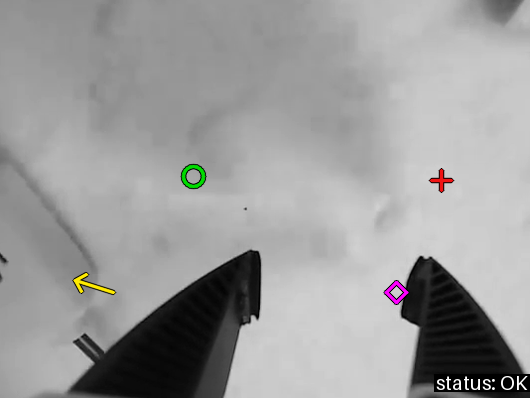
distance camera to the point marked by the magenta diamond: 16.6 centimeters
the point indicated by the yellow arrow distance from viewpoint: 16.3 centimeters
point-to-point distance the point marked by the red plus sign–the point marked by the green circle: 8.4 centimeters
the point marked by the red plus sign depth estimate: 15.1 centimeters
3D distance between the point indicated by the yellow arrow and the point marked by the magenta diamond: 11.7 centimeters
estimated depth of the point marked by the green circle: 15.4 centimeters
